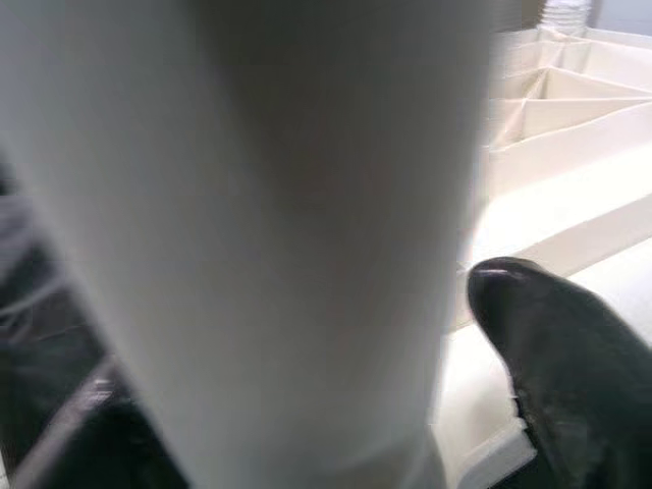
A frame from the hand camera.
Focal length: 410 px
Need depth of the point at x=555, y=343 from the camera.
~7.0 cm
What is the direct line distance between the point at x=527, y=279 and the point at x=515, y=385?
~2.2 cm
From this vantage point, how far off is the point at x=345, y=167?
~5.7 cm
So is the point at x=511, y=361 further from the camera than 11 cm, would you say?
no
What distance is there between the point at x=345, y=167 and the point at x=555, y=343?
~4.8 cm
